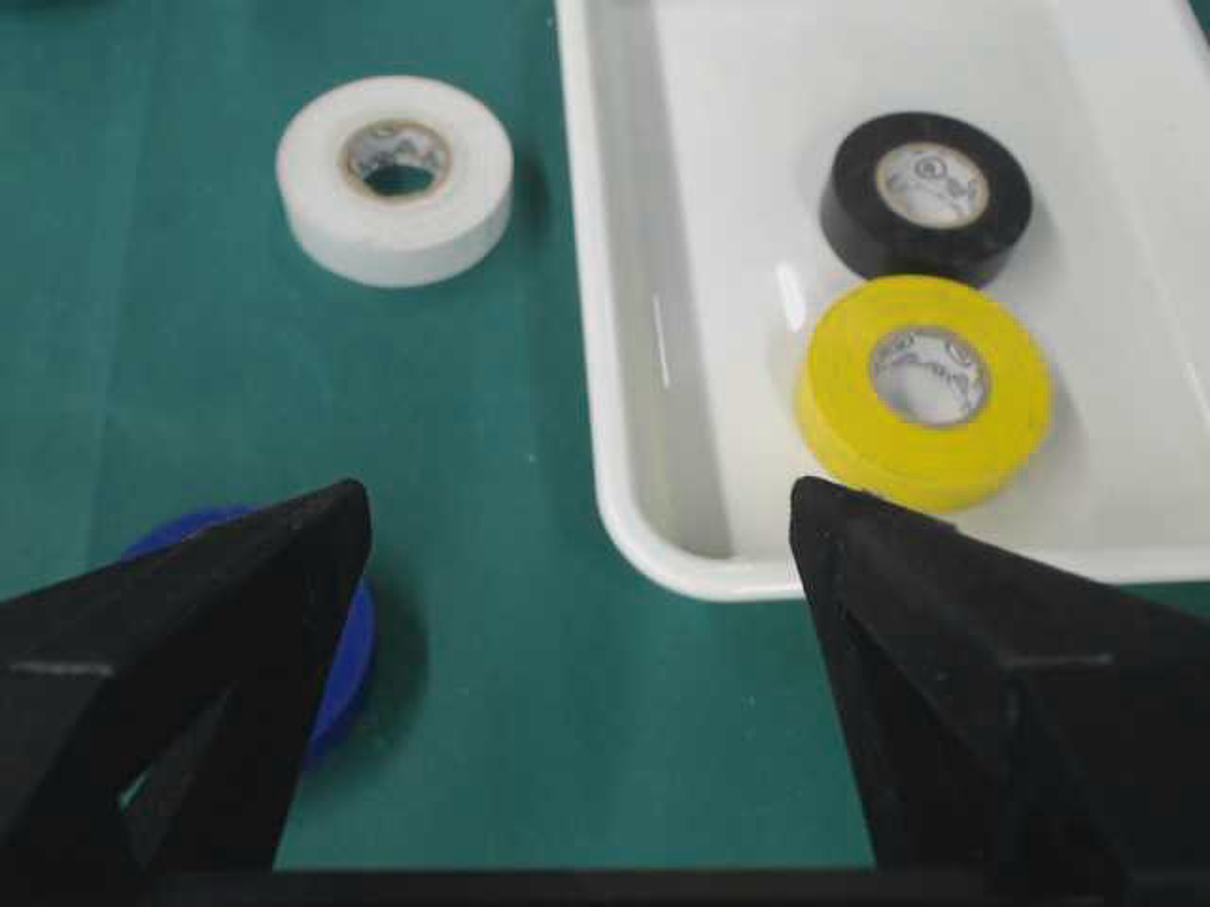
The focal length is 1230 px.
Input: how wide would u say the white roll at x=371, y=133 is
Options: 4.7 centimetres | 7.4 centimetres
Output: 7.4 centimetres
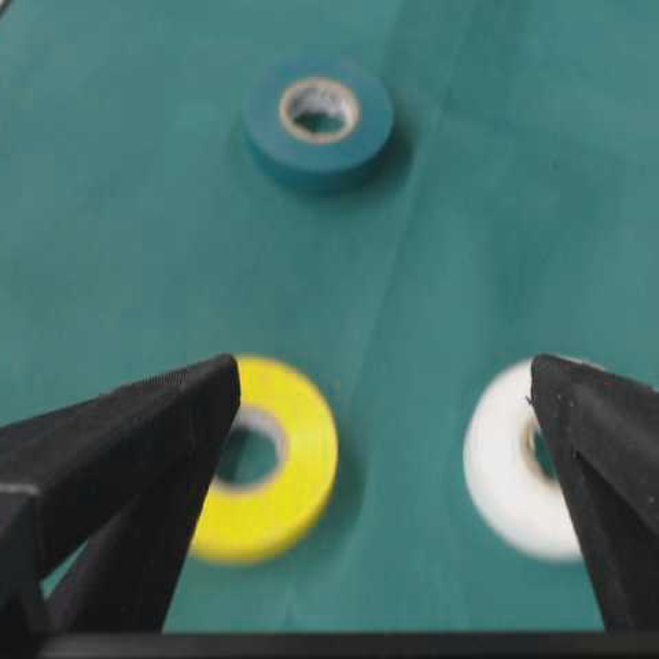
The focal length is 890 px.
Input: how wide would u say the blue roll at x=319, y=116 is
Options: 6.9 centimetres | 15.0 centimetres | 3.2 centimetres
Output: 6.9 centimetres
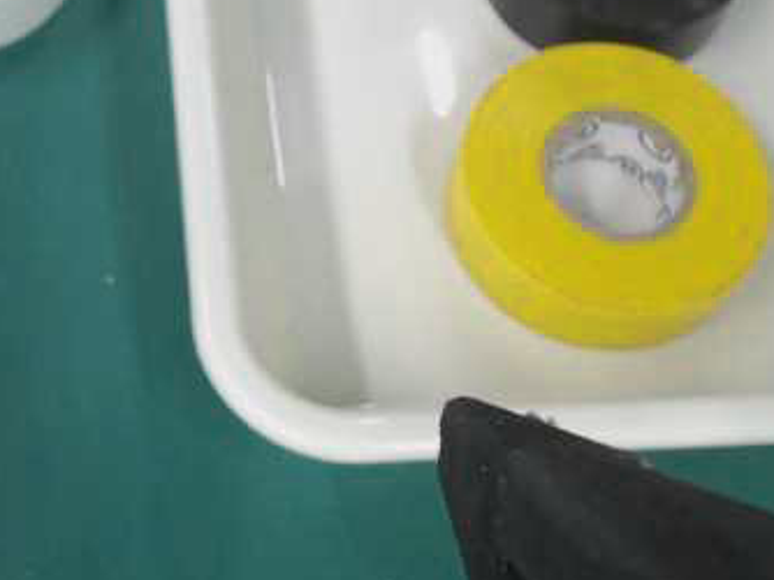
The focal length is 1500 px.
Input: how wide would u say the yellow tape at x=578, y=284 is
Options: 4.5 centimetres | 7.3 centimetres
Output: 7.3 centimetres
